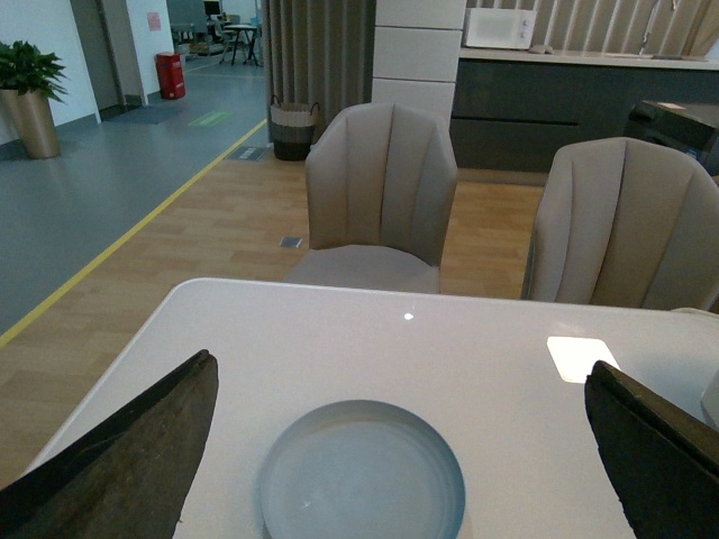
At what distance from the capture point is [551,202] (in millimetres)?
1139

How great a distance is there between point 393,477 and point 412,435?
0.061 m

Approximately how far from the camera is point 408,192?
4.484 feet

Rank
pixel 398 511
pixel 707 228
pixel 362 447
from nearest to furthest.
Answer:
pixel 398 511 < pixel 362 447 < pixel 707 228

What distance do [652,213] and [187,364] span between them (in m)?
1.328

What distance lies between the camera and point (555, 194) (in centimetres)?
114.0

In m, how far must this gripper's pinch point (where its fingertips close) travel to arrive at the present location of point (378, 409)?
0.458

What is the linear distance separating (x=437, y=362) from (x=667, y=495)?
58.0 cm

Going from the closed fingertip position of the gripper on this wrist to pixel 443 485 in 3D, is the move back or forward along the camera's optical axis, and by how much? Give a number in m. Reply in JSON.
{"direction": "forward", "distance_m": 0.367}

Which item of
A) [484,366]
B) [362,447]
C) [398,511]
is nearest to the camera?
[398,511]

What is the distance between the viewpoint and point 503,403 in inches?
22.72

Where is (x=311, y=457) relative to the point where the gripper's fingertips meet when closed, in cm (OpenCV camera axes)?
(-6.1, 18.0, 39.0)

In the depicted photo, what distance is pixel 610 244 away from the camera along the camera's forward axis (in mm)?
1212

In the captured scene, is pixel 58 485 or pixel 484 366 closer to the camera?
pixel 58 485

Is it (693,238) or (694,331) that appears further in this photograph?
(693,238)

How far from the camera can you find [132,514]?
2.76 inches

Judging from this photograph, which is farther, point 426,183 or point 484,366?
point 426,183

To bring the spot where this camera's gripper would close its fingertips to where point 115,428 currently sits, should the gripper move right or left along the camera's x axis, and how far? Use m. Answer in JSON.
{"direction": "left", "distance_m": 0.048}

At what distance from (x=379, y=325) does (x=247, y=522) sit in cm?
36.5

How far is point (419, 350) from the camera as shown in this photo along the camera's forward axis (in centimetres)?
67.0

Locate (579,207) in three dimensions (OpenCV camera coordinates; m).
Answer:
(0.575, -0.177, 1.163)

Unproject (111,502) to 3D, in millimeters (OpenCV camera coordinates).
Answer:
(-36, 33, 64)

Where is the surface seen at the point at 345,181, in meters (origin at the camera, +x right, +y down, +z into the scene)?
(-0.041, -0.286, 1.366)

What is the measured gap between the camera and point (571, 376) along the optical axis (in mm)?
631

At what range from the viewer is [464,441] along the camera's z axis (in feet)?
1.706

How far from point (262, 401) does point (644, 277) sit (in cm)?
111.2
